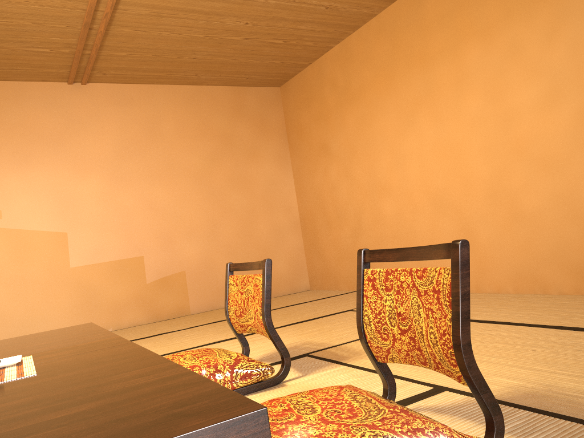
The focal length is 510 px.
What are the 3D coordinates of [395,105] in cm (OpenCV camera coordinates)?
(91, -109, 446)

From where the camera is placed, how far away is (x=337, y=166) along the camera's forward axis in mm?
5325

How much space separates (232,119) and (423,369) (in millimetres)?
4352

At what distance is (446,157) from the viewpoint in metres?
4.02

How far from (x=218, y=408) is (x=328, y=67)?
4894 millimetres

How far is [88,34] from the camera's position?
4070 millimetres

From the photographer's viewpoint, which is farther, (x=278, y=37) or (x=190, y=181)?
(x=190, y=181)

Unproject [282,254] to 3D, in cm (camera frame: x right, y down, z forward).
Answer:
(-11, 30, 598)

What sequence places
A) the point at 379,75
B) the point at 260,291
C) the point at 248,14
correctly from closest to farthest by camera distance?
the point at 260,291 → the point at 248,14 → the point at 379,75

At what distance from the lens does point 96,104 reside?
5.13m

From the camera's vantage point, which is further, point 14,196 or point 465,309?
point 14,196

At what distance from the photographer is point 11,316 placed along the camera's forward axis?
15.1 feet

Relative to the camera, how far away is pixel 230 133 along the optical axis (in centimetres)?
581

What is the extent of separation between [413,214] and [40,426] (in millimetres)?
3902

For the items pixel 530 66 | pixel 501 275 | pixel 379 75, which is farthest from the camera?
pixel 379 75

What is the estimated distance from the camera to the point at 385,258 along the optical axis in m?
1.54

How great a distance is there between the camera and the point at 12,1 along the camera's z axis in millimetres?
3439

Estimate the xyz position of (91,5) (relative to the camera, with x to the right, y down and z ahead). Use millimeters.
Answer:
(-1425, -1590, 3594)

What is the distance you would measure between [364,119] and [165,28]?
6.45ft

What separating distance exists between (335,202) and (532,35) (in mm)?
2610

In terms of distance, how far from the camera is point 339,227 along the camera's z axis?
544 cm

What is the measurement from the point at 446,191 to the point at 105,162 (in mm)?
3319

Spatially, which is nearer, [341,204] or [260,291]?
[260,291]
